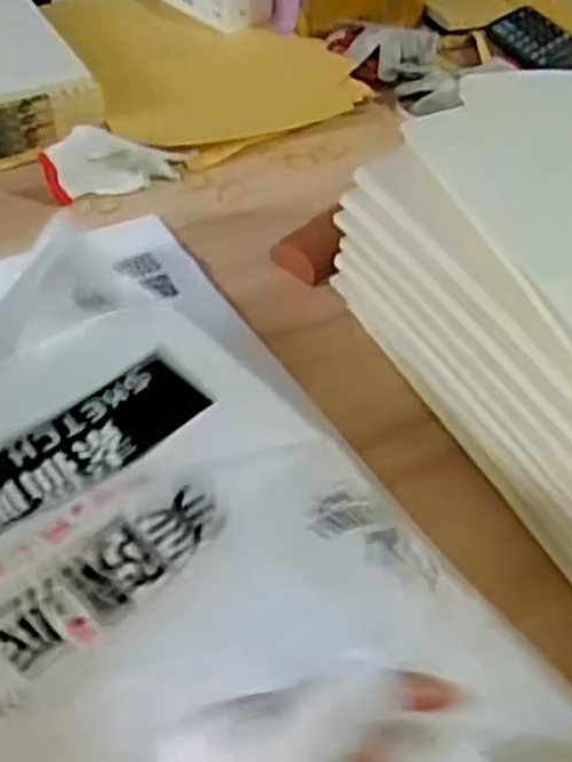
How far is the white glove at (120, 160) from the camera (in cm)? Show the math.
Edges: (45, 181), (185, 155)
Actual size ≈ 16.4 cm
Apparent size = √((185 − 45)² + (181 − 155)²) = 142 px
Focal length ≈ 890 px
Distance = focal length × actual size ÷ apparent size = 890 × 16.4 ÷ 142 = 102.8 cm
